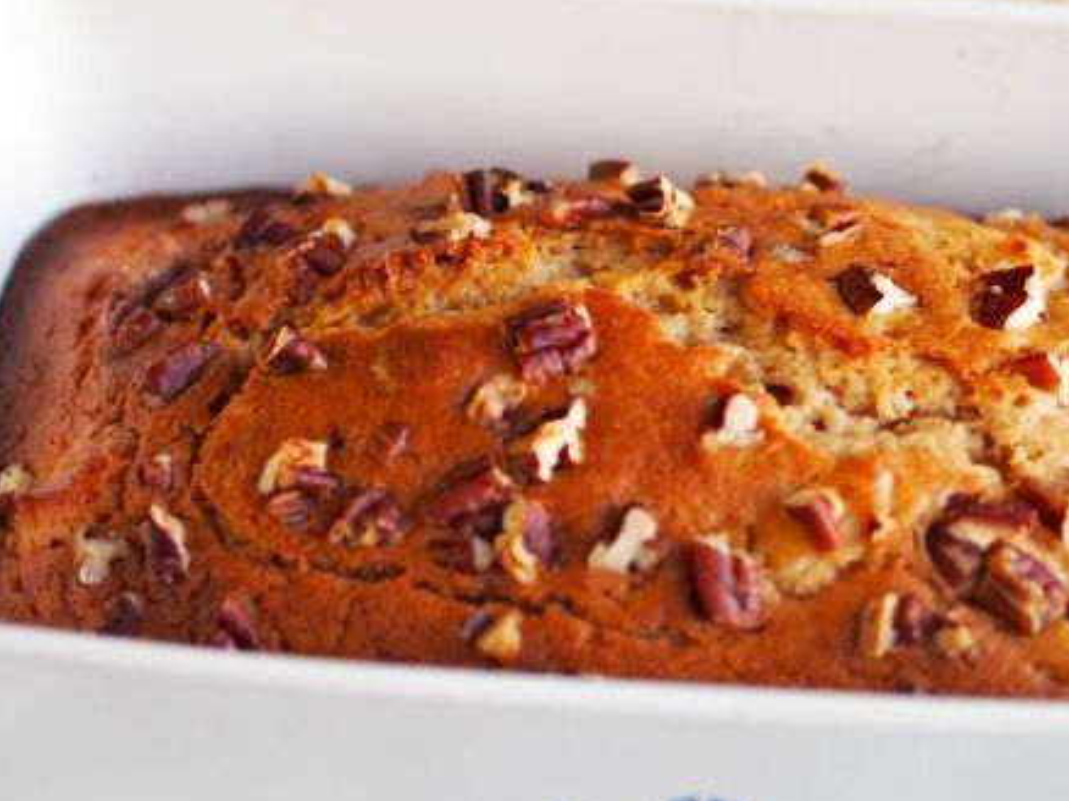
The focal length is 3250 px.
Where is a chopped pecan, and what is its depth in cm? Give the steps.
Location: (972, 536)
Edges: (931, 562), (1028, 504)
Apparent size = sqrt((1028 - 931)^2 + (562 - 504)^2) = 113 px
Actual size: about 1.6 cm
Depth = focal length * actual size / apparent size = 3250 * 1.6 / 113 = 46.0 cm
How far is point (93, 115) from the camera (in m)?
0.53
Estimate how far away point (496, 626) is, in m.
0.46
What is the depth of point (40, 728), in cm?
44.1
